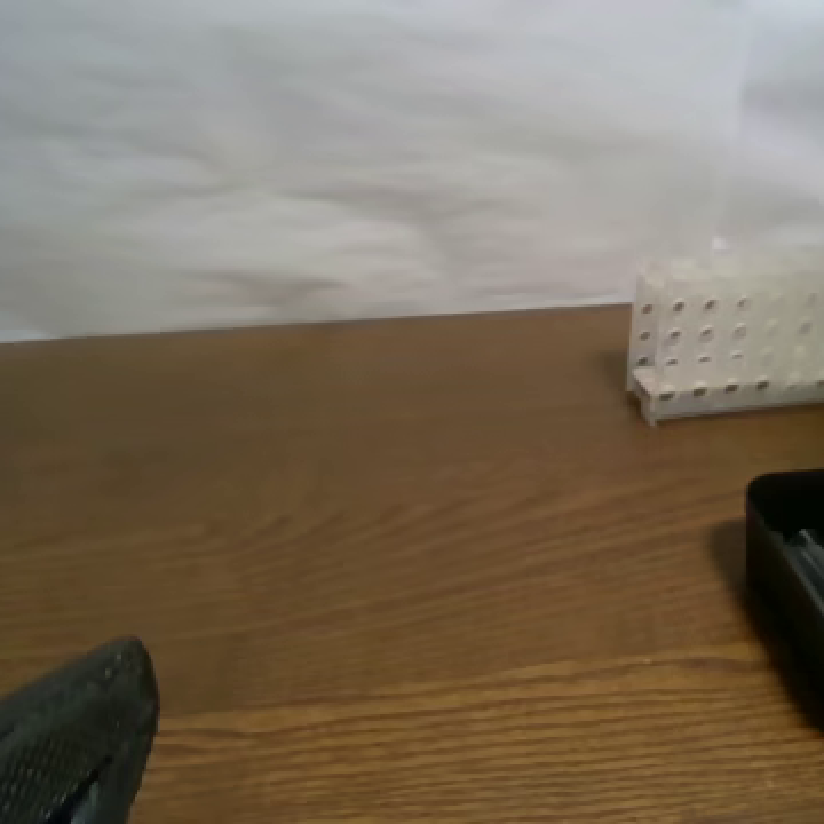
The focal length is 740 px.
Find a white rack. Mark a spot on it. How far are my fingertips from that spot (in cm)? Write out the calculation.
Where the fingertips would meet: at (512, 688), depth ~ 9.6 cm
White rack: at (779, 330), depth ~ 46.6 cm
Ahead = object depth - fingertip depth = 46.6 - 9.6 = 37.0 cm
Right of the fingertips ~ 16.9 cm
Down from the fingertips ~ -8.8 cm
Distance = sqrt(ahead**2 + right**2 + down**2) = sqrt(37.0**2 + 16.9**2 + (-8.8)**2) = 41.6 cm
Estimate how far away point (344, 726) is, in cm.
28.7
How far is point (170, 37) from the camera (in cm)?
50.3
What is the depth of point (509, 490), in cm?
41.9
